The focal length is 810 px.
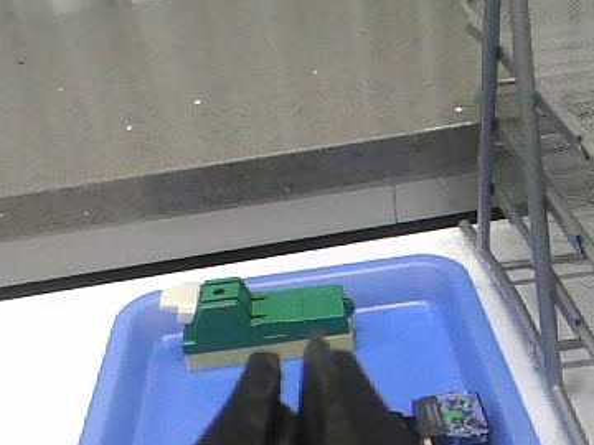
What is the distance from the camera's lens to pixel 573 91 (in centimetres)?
52.0

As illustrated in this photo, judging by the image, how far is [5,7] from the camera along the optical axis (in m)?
1.188

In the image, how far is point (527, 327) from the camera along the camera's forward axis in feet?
1.747

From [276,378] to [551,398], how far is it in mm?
415

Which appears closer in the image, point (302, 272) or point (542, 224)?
point (542, 224)

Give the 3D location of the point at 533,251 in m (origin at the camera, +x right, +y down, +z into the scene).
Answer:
(0.138, 0.017, 0.469)

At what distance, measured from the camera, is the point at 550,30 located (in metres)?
0.613

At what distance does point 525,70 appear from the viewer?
1.445ft

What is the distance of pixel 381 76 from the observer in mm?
777

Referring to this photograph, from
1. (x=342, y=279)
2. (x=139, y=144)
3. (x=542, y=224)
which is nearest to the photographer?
(x=542, y=224)

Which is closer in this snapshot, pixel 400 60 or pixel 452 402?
pixel 452 402

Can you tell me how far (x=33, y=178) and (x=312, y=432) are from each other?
2.022 feet

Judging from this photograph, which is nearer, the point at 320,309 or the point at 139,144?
the point at 320,309

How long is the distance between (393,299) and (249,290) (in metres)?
0.107

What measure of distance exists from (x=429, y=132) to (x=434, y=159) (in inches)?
0.98

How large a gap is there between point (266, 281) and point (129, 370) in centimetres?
11.9

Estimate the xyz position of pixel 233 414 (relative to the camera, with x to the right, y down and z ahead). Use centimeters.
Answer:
(-0.8, 2.4, 10.0)

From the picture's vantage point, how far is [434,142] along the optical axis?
2.167 feet

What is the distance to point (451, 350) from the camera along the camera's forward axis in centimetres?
54.8

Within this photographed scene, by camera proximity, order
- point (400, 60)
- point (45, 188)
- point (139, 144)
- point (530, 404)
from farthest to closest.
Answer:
point (400, 60) → point (139, 144) → point (45, 188) → point (530, 404)

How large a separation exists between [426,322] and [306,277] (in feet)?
0.310

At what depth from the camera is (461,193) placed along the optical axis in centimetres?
68.9

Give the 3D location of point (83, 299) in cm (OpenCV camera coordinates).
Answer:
(-17.8, 6.4, 67.7)
